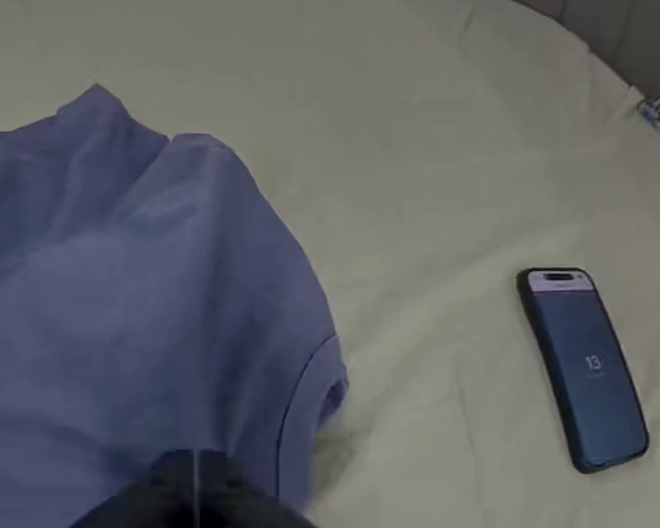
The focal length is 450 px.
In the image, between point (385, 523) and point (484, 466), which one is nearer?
point (385, 523)

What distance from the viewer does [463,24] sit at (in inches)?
26.32

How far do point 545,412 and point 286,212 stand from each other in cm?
22.2

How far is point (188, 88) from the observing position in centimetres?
40.4

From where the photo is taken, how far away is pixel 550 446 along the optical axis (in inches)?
9.97

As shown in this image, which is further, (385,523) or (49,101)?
(49,101)

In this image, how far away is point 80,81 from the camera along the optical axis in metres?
0.386

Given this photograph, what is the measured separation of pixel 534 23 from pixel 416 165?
22.85 inches

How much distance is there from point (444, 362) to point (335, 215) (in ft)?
0.420

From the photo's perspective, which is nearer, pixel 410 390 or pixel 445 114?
pixel 410 390

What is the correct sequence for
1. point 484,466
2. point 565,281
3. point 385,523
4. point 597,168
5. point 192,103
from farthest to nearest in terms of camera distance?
point 597,168 → point 192,103 → point 565,281 → point 484,466 → point 385,523

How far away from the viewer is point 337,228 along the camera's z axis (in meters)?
0.321

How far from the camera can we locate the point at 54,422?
0.570 ft

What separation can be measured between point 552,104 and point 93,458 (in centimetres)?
58.7

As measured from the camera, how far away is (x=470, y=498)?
22.3cm

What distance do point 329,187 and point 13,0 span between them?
27.82 inches

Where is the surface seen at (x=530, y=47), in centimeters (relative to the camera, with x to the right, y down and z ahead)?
(33.6, -32.7, 63.7)

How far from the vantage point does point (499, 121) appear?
46.4 centimetres

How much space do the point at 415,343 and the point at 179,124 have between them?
0.859ft

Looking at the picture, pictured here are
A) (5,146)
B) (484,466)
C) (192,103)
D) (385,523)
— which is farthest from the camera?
(192,103)

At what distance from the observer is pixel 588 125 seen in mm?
494

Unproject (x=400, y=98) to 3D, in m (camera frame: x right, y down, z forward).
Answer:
(0.080, -0.169, 0.458)

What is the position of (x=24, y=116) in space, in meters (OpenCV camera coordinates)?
(-0.274, -0.140, 0.335)
